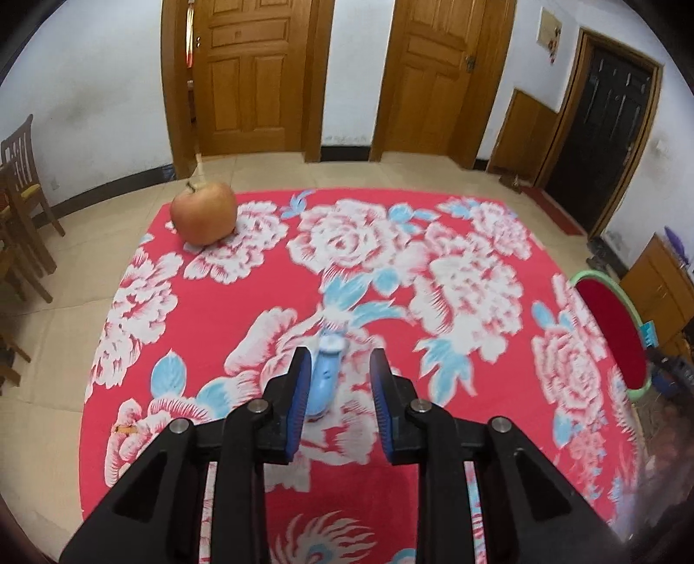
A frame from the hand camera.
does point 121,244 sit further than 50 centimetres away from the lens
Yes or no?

Yes

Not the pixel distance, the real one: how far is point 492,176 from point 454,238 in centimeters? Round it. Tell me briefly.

231 centimetres

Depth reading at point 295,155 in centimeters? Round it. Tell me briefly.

Depth: 172 centimetres.

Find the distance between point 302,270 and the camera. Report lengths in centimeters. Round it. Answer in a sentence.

I'd say 24 centimetres.

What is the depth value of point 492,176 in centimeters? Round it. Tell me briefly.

201 centimetres from the camera.

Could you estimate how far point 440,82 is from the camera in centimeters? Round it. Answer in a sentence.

It's about 153 centimetres away.

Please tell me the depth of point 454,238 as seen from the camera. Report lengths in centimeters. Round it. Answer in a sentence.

It's about 30 centimetres away.

